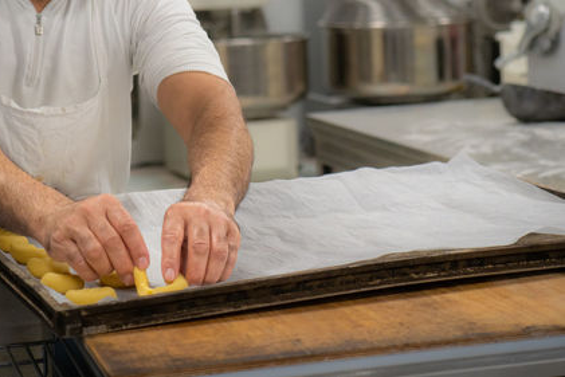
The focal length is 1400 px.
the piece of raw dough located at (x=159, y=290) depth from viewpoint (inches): 71.3
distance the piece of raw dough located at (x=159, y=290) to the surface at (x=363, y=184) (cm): 61.3
